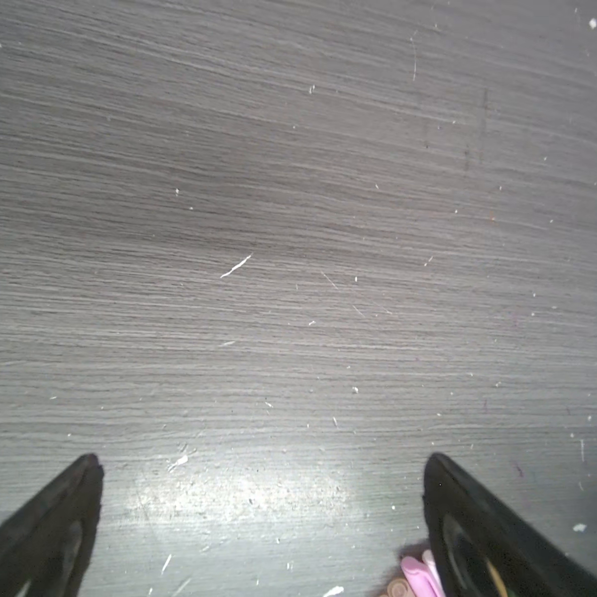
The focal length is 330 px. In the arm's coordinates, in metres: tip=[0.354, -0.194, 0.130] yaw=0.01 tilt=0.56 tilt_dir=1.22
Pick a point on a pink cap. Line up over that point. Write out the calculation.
Pink cap: at (415, 573)
Where the gripper would land: (215, 384)
Error right in the image ≈ 0.133 m
Error up in the image ≈ -0.123 m
Image right, in the arm's axes = (cos(yaw), sin(yaw)) = (cos(0.01), sin(0.01)) = (1.000, 0.010)
Image up, in the arm's axes = (-sin(yaw), cos(yaw)) = (-0.010, 1.000)
Move = error right * image right + error up * image up = 0.133 * (1.000, 0.010) + (-0.123) * (-0.010, 1.000) = (0.134, -0.122) m
Target = tip + move = (0.354, -0.194) + (0.134, -0.122) = (0.488, -0.316) m
Distance to move = sqrt(0.134^2 + (-0.122)^2) = 0.181 m
Lined up before the move (within 0.02 m)? 0.181 >= 0.02, so no
